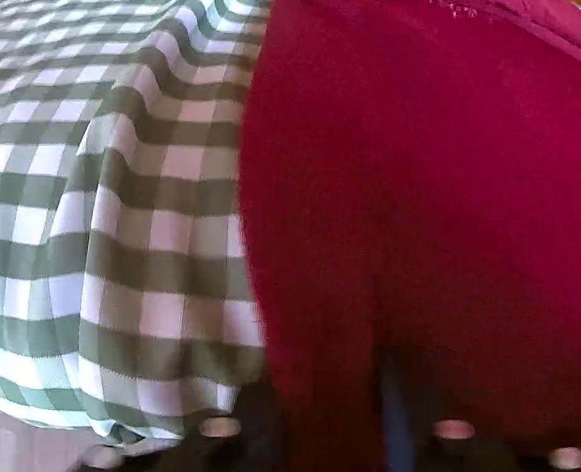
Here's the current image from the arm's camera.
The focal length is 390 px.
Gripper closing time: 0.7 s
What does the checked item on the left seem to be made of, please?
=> Woven cloth
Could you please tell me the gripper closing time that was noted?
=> 0.7 s
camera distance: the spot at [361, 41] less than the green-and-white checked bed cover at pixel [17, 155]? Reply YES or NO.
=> NO
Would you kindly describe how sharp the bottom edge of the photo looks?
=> Blurry and out of focus
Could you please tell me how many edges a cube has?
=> A cube has twelve edges.
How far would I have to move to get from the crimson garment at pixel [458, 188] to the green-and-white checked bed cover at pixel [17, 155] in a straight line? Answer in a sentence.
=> It comes to 18.3 cm.
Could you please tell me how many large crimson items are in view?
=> There is one large crimson item in view.
